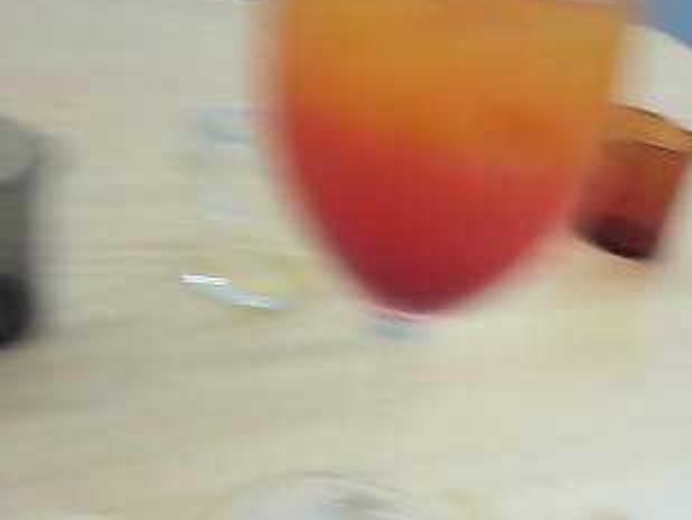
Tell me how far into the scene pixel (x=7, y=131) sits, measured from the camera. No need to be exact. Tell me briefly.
Approximately 37 cm.

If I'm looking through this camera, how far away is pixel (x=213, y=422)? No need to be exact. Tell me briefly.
About 34 cm.

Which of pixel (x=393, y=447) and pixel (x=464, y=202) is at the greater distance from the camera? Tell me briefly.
Looks like pixel (x=393, y=447).

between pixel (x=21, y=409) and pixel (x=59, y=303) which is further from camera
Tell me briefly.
That would be pixel (x=59, y=303).

